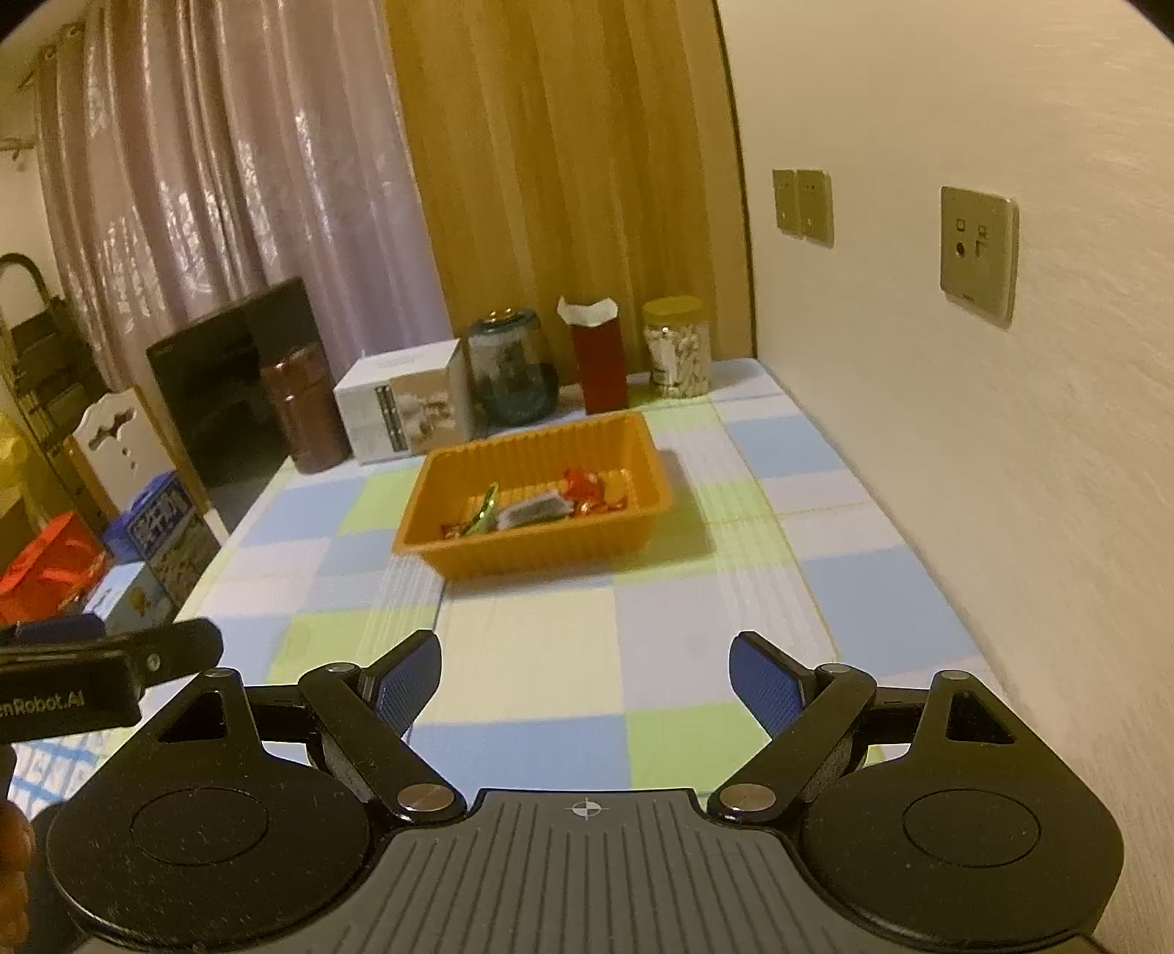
The real-world width of the orange tray at (613,445) is close to twenty-seven centimetres.
The white box at (405,402) and the orange tray at (613,445) are thirty-two centimetres apart.
